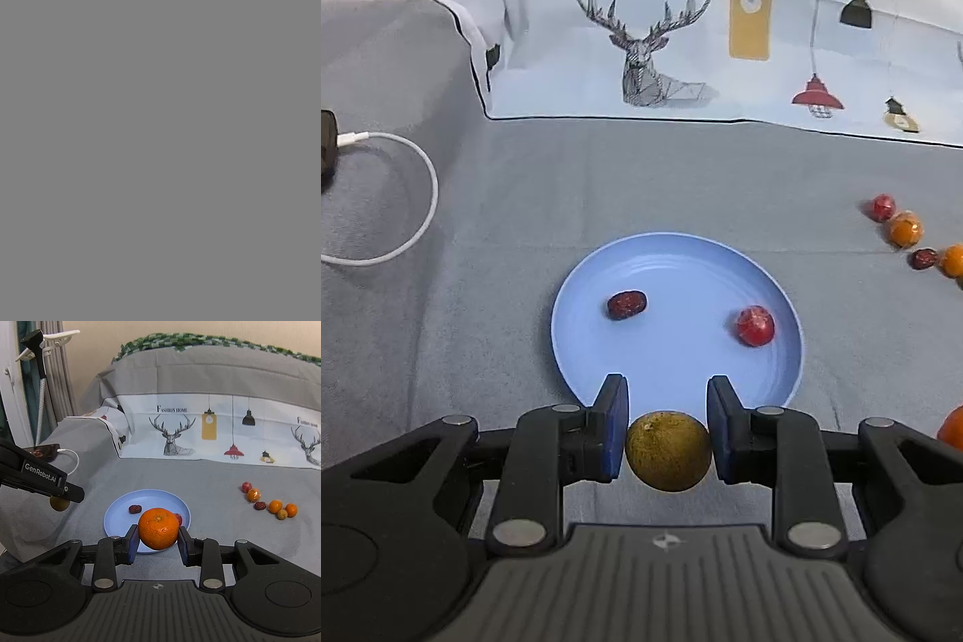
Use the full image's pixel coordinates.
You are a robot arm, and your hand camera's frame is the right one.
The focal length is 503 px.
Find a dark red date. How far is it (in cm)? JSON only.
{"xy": [627, 303], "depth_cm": 39.8}
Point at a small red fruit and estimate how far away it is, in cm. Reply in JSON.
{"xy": [754, 326], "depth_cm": 39.3}
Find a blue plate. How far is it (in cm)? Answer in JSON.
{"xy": [685, 253], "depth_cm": 44.6}
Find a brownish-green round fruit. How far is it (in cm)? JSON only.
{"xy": [669, 449], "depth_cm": 12.1}
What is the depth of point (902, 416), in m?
0.377
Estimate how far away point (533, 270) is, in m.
0.430
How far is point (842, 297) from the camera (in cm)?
45.7
